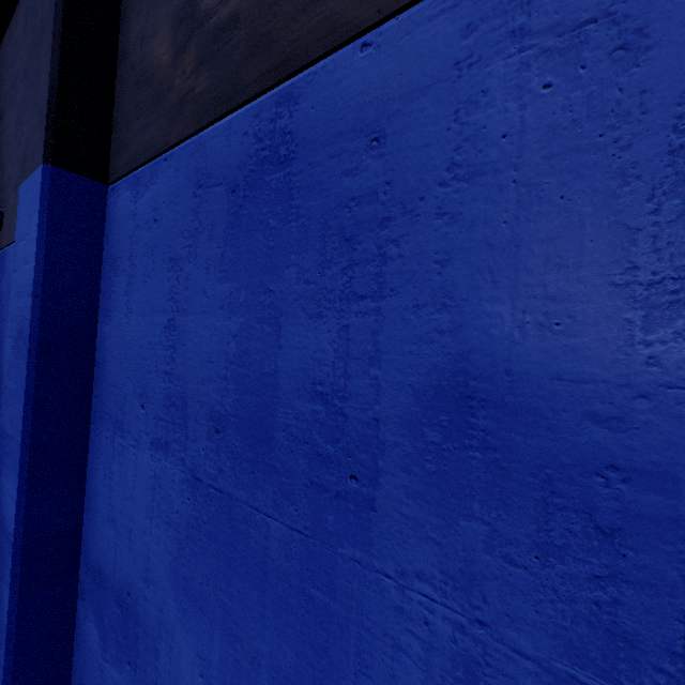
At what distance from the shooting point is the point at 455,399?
128cm

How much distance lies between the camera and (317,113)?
1775 millimetres

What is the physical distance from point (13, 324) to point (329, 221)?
3.74 metres

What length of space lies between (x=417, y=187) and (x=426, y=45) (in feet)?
1.96

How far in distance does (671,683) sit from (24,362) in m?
4.44

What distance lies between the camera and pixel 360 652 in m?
1.46

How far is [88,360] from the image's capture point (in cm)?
339

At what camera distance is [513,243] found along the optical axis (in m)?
1.19

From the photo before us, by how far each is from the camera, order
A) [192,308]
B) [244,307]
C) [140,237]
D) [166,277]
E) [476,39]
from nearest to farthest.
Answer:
1. [476,39]
2. [244,307]
3. [192,308]
4. [166,277]
5. [140,237]

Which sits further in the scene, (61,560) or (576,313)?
(61,560)

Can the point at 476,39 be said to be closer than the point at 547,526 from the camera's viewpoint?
No

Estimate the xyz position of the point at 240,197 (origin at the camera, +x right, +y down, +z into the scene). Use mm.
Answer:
(-637, -903, 2133)

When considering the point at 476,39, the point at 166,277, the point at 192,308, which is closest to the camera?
the point at 476,39

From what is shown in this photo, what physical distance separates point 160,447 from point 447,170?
8.58ft

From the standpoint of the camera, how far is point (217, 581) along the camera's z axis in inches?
81.6

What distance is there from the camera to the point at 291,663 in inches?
66.5

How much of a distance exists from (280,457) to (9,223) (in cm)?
786

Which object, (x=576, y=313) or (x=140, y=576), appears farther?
(x=140, y=576)

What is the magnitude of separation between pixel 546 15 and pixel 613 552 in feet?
5.66

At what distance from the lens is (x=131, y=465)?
2.84 meters

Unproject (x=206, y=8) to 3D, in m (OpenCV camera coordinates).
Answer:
(-0.99, -2.44, 2.50)

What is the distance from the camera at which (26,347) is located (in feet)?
10.2

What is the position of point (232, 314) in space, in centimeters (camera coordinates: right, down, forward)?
(-68, -18, 212)
